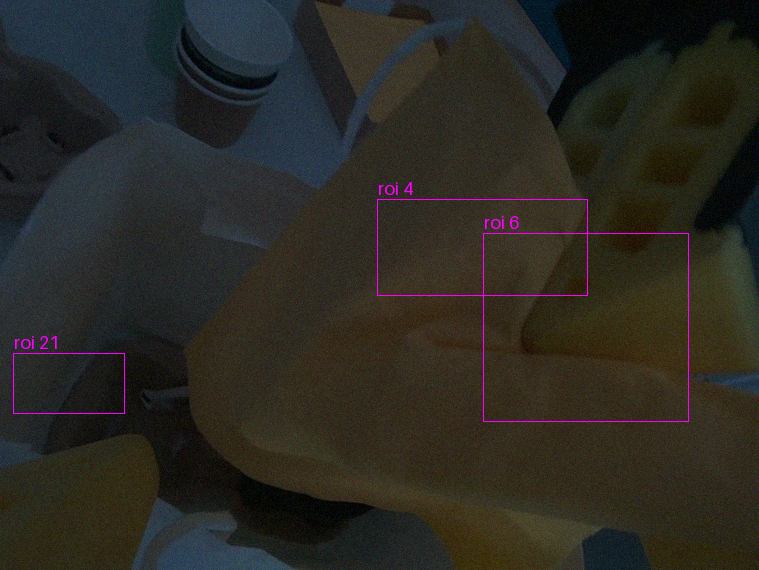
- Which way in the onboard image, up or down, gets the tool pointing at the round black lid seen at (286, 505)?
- Down.
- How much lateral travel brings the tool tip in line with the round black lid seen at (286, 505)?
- Left by 2.4 inches.
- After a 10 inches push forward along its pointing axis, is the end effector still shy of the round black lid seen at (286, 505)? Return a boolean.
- False
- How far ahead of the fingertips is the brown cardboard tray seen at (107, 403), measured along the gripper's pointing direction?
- 7.0 inches.
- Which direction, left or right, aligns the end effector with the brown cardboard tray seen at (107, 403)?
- Left.
